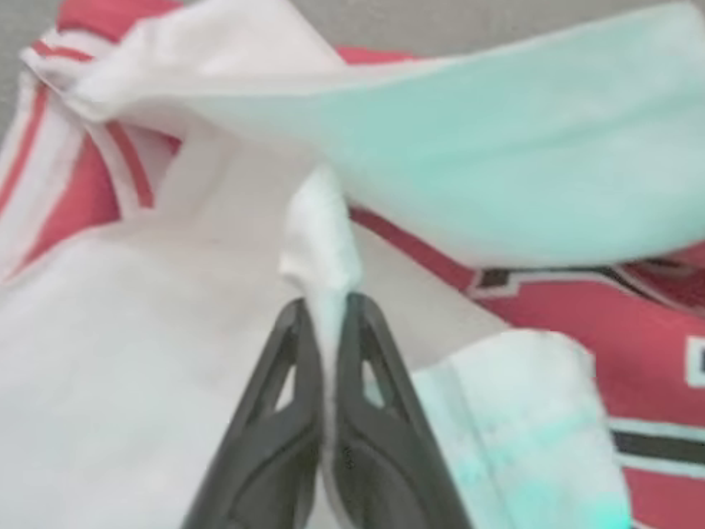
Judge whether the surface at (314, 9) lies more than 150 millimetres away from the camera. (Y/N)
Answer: Y
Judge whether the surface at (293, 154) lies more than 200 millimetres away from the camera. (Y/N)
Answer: N
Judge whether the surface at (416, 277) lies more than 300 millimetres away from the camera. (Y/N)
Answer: N
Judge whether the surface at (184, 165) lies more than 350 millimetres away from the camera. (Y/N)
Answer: N
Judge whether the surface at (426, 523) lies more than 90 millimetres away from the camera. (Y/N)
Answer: N
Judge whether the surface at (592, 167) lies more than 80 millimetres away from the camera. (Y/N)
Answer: Y
